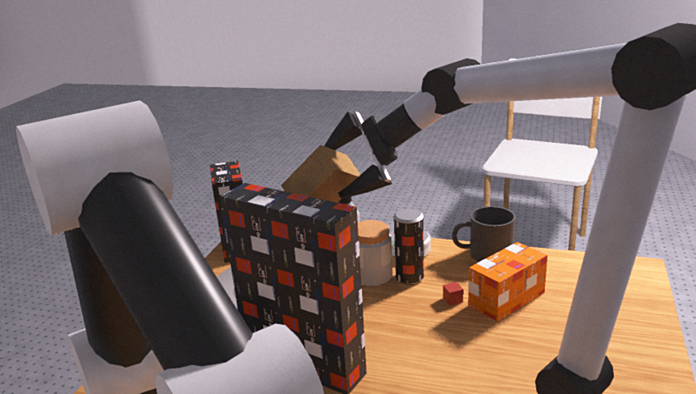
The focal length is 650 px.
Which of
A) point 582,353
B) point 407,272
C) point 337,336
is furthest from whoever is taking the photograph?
point 407,272

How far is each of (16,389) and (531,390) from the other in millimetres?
2131

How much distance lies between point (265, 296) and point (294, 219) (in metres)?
0.16

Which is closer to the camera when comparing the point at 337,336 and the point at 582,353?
the point at 582,353

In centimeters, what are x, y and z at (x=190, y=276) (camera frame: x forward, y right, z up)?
(50.0, -12.2, -6.1)

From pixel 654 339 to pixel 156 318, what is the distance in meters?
0.82

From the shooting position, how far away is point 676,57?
20.70 inches

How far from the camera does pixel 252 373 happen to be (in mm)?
470

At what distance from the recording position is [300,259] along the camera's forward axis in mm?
875

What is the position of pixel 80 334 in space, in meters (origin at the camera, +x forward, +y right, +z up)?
(0.704, -0.292, -0.150)

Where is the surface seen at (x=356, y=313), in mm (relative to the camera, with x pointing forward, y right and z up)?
(912, 12, -164)

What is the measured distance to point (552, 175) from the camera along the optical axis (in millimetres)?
2725

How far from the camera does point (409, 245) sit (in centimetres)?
115.1

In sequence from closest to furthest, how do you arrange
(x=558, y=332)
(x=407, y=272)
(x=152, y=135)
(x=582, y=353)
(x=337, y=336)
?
(x=152, y=135) → (x=582, y=353) → (x=337, y=336) → (x=558, y=332) → (x=407, y=272)

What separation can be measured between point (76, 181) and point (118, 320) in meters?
0.19

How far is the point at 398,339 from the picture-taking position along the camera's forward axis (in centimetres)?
104.6

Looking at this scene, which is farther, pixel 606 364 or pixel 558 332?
pixel 558 332

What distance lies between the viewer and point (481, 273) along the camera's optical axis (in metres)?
1.07

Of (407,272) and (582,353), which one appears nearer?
(582,353)

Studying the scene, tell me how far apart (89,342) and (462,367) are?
0.54 m

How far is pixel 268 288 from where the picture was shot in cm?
93.5

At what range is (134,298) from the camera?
1.628ft

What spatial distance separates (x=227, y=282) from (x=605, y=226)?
2.502 feet
